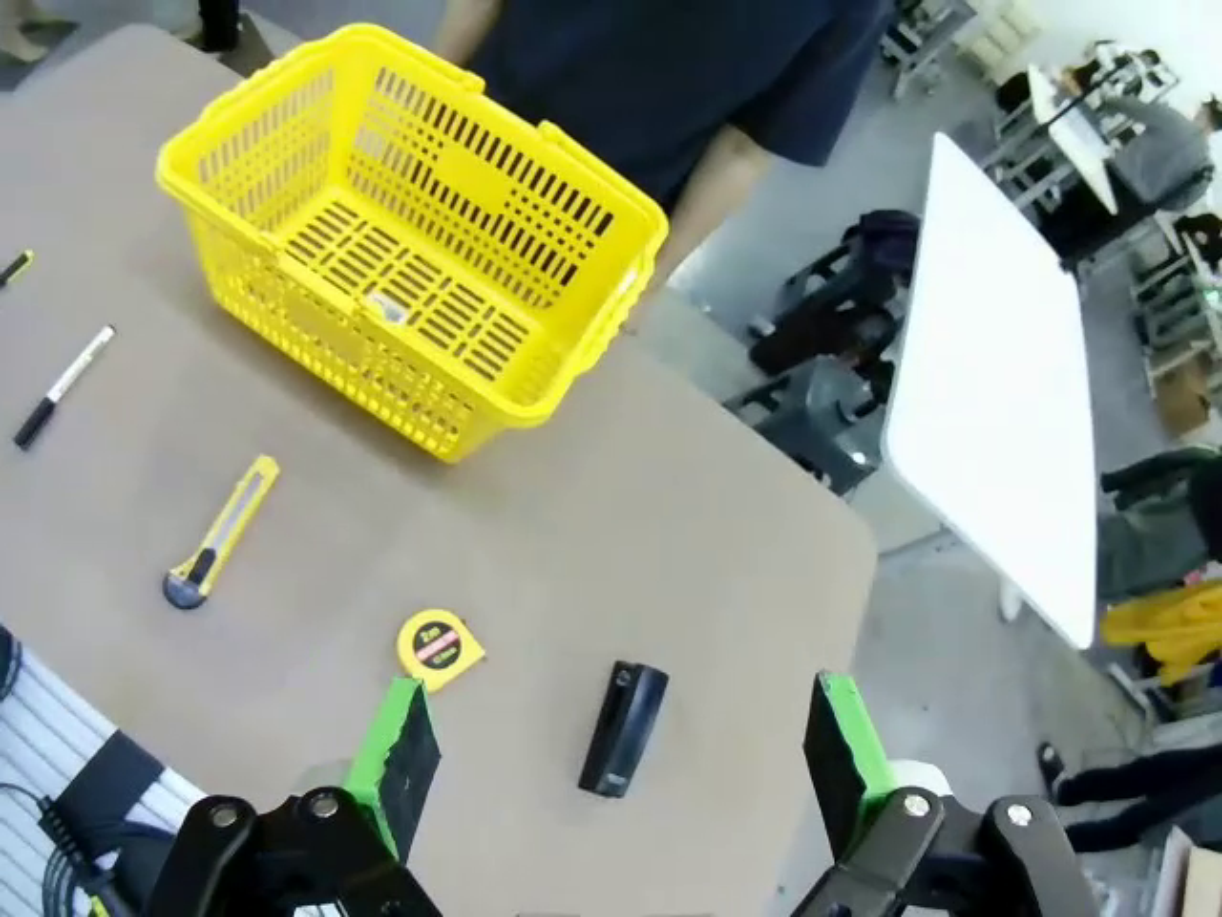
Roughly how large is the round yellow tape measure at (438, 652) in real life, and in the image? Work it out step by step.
Physical size ≈ 5.7 cm
Opposite edges: (412, 616), (455, 674)
Apparent size = √((455 - 412)² + (674 - 616)²) = 72 px
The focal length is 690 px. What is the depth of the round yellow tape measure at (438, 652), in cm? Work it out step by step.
Depth = focal length · physical size / apparent size = 690 · 5.7 / 72 = 54.6 cm
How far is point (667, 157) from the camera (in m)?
0.759
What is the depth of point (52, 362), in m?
0.462
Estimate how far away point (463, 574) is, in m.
0.572
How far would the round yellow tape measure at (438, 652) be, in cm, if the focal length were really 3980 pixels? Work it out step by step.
Depth = focal length · physical size / apparent size = 3980 · 5.7 / 72 = 315.1 cm
